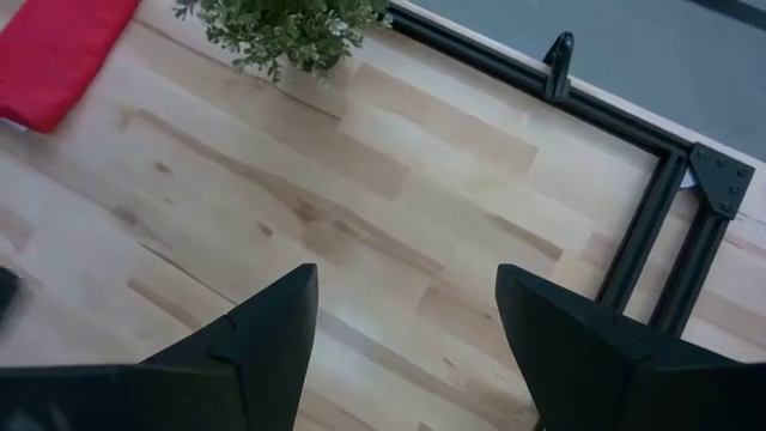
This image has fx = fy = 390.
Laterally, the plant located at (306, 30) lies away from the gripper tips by 7.0 centimetres to the left.
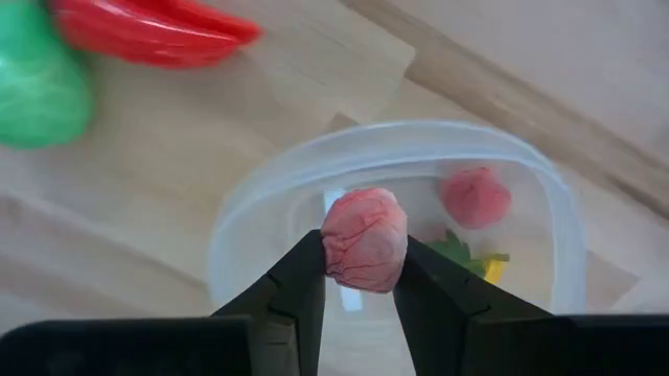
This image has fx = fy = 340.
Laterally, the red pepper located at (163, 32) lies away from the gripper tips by 8.0 centimetres to the left.
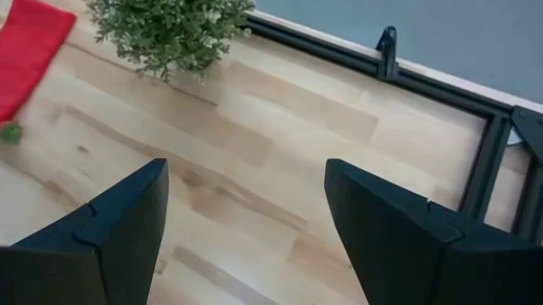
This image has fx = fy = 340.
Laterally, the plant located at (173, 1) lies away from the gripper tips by 6.2 centimetres to the left.
